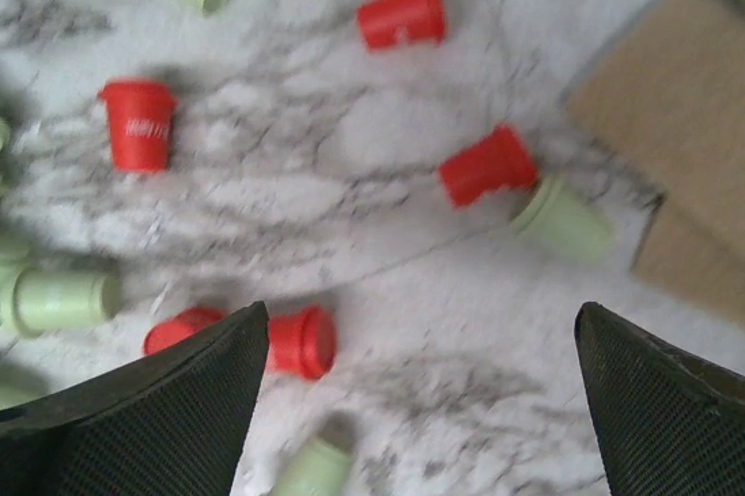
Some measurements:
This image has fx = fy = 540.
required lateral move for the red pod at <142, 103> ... left
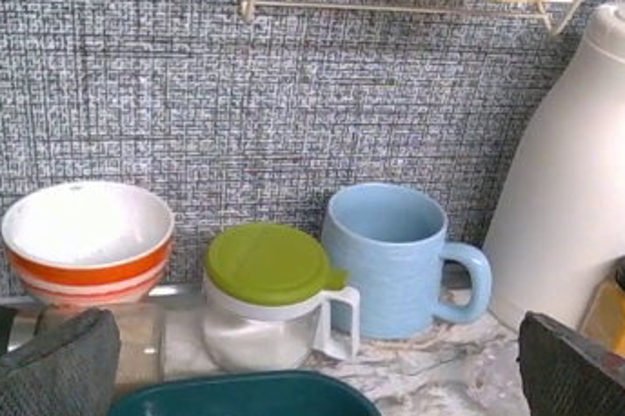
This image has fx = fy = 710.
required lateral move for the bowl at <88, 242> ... left
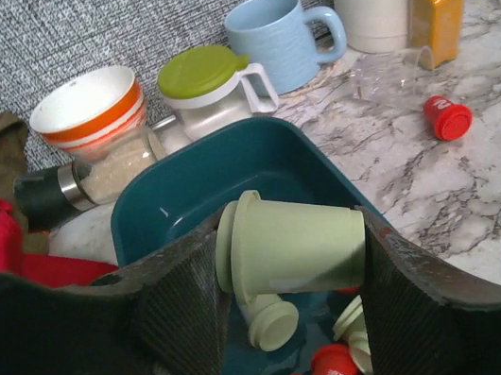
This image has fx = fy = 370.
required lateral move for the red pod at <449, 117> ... right
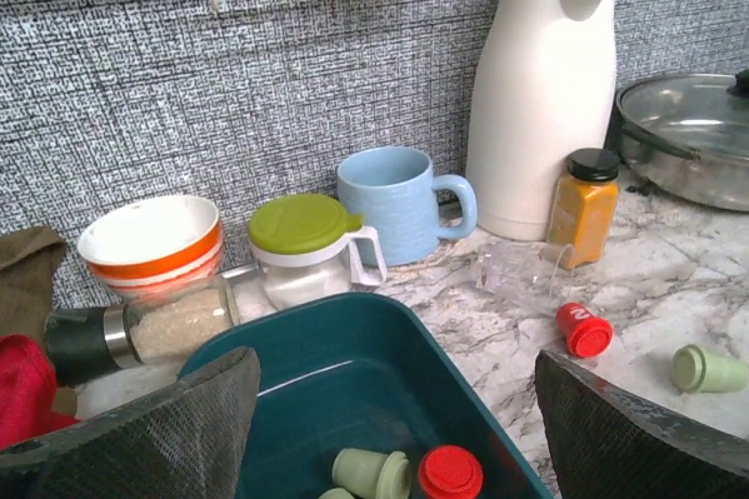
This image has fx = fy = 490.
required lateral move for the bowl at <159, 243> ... left
